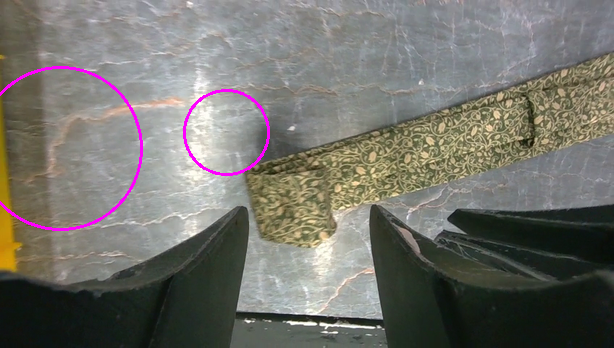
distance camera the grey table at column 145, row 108 21.7 centimeters.
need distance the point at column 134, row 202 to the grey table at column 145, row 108 7.0 centimeters.
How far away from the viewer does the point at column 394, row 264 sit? 10.4 centimeters.
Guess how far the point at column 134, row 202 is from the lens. 23.2 centimeters.
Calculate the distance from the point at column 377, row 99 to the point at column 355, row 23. 5.7 centimeters.
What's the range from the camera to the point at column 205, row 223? 24.4 centimeters.
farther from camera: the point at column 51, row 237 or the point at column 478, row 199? The point at column 478, row 199.
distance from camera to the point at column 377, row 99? 24.0 centimeters.
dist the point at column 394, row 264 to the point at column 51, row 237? 25.4 centimeters.
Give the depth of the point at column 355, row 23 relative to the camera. 22.4 centimeters.
